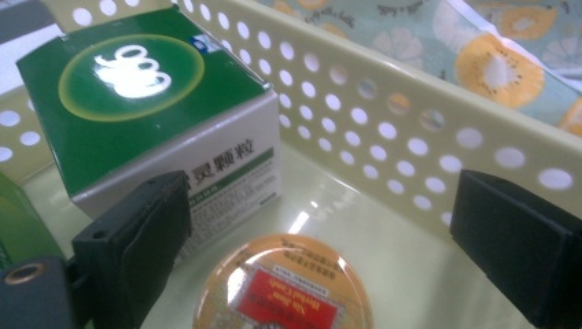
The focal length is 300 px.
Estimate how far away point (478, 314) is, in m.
0.14
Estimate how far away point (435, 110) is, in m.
0.12
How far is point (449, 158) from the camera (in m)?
0.12
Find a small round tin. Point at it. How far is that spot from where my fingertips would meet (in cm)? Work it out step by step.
Where the fingertips would meet: pixel (316, 184), depth ≈ 11.4 cm
Small round tin: pixel (286, 294), depth ≈ 12.0 cm
Ahead = object depth - fingertip depth = 12.0 - 11.4 = 0.6 cm
Right of the fingertips ≈ -1.2 cm
Down from the fingertips ≈ 4.5 cm
Distance = sqrt(ahead^2 + right^2 + down^2) = sqrt(0.6^2 + (-1.2)^2 + 4.5^2) = 4.7 cm
